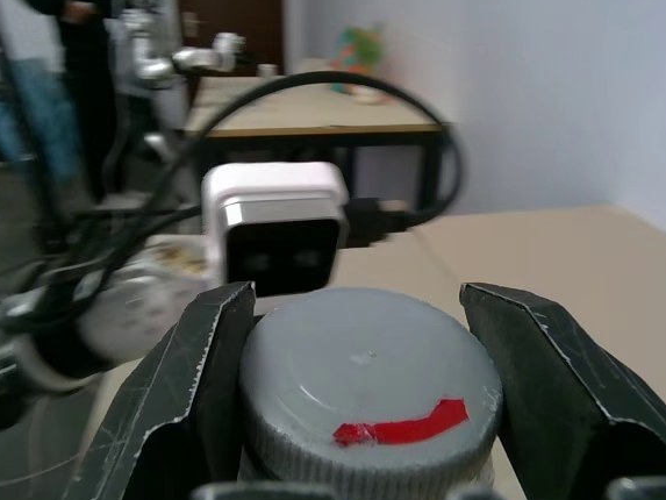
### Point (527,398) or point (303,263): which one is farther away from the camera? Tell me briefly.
Point (303,263), I'd say.

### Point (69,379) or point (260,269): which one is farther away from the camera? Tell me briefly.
Point (69,379), I'd say.

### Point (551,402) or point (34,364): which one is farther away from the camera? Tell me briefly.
Point (34,364), I'd say.

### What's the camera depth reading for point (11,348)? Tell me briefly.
I'd say 25.9 cm.

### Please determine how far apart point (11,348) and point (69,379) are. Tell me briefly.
Roughly 3.8 cm in a straight line.

